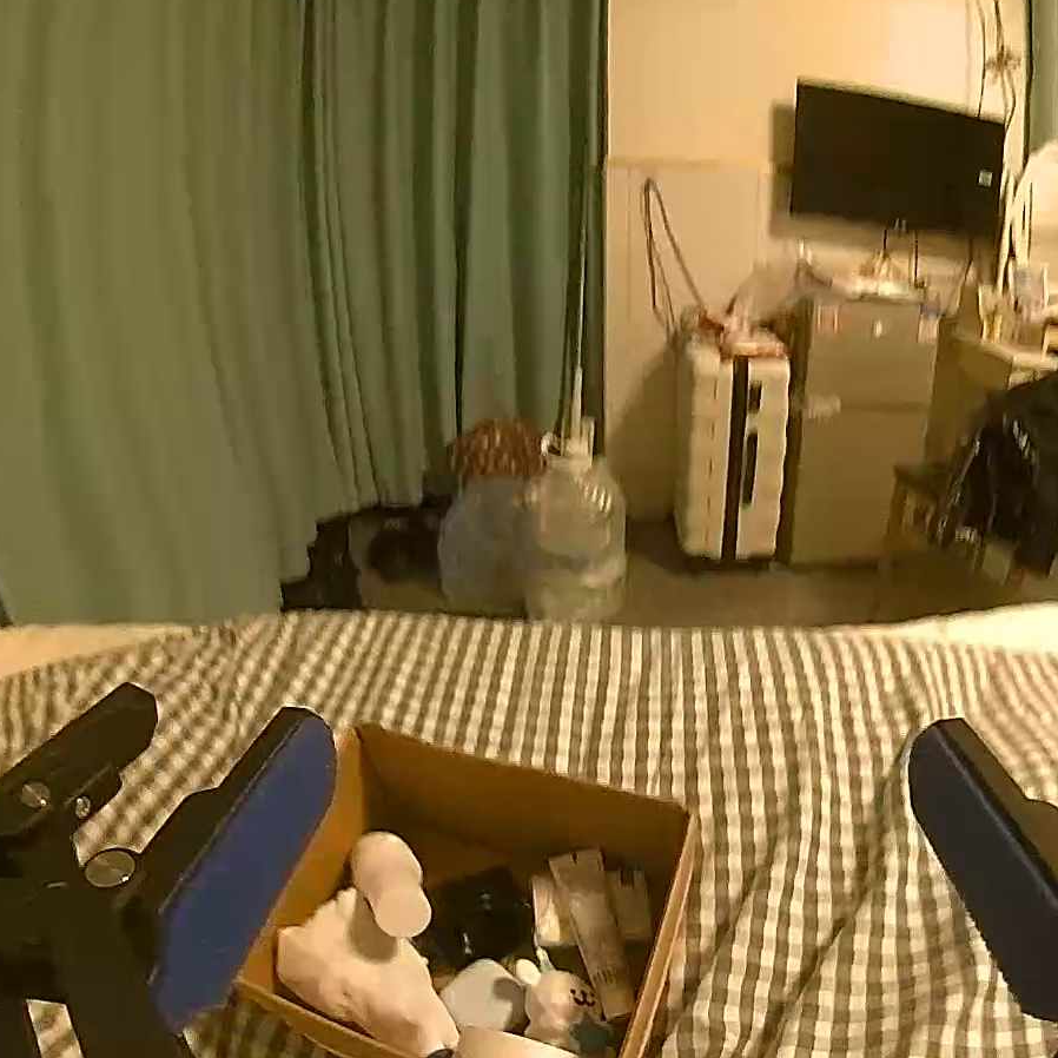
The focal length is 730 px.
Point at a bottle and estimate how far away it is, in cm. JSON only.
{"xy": [576, 504], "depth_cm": 176.8}
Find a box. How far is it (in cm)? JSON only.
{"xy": [464, 813], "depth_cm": 44.5}
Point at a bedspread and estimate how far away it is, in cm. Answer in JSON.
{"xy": [845, 1052], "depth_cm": 29.3}
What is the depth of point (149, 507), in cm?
121.0
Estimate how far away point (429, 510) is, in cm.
243.0
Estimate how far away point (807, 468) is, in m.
2.02
